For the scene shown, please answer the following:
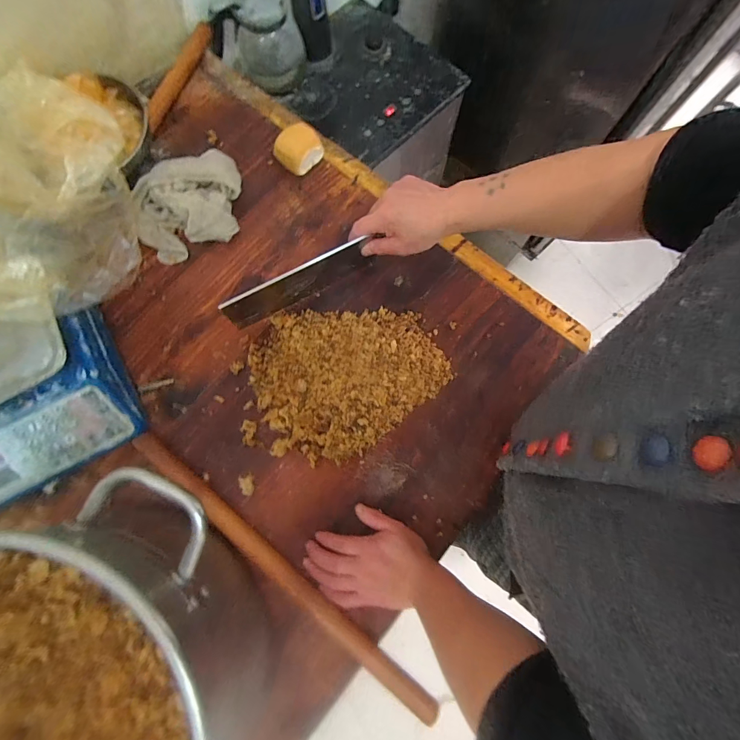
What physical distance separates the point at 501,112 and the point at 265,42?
23.25 inches

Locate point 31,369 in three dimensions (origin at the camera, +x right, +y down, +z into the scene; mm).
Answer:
(-375, -1, 398)

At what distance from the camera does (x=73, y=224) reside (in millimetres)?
408

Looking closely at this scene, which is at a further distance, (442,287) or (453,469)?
(442,287)

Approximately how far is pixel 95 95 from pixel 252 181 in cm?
21.1

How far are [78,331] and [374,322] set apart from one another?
368 millimetres

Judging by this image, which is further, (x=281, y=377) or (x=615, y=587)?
(x=281, y=377)

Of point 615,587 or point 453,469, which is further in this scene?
point 453,469

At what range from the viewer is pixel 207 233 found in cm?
52.9

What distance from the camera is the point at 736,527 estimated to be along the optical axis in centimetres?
13.0

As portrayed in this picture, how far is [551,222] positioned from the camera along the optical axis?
35.1cm

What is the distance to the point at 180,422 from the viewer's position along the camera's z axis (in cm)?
48.1

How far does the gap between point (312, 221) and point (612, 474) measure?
1.666ft

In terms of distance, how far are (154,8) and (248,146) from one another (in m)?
0.247

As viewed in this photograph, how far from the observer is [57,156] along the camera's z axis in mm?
464

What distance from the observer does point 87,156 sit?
439 mm

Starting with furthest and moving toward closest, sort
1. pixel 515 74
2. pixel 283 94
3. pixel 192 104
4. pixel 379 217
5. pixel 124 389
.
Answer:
pixel 515 74, pixel 283 94, pixel 192 104, pixel 124 389, pixel 379 217

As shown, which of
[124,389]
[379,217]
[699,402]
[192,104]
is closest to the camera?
[699,402]

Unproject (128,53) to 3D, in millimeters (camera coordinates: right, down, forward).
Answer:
(-385, -506, 575)

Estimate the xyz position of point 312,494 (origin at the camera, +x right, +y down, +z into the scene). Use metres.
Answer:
(-0.075, 0.163, 0.469)

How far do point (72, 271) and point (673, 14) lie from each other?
3.681 ft

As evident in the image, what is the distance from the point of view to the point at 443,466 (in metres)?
0.477

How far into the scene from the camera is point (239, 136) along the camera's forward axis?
57.6 cm
